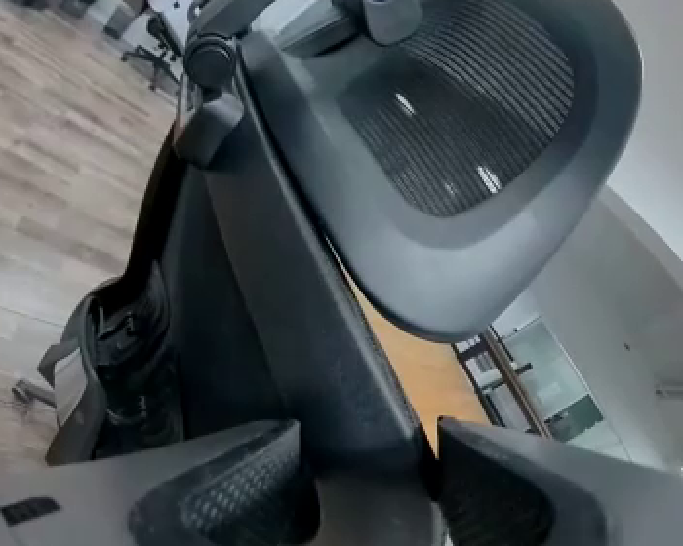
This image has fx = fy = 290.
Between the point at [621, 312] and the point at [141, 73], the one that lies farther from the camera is the point at [621, 312].
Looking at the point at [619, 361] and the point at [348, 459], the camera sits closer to the point at [348, 459].
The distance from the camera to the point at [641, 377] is 10.5 ft.
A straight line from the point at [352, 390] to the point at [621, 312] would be 17.1 ft long.
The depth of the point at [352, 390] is 0.3 ft.
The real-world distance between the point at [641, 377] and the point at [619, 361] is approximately 1.5 ft.
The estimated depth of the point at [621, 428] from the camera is 11.4 ft.
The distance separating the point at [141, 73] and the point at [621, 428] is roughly 27.1 ft.
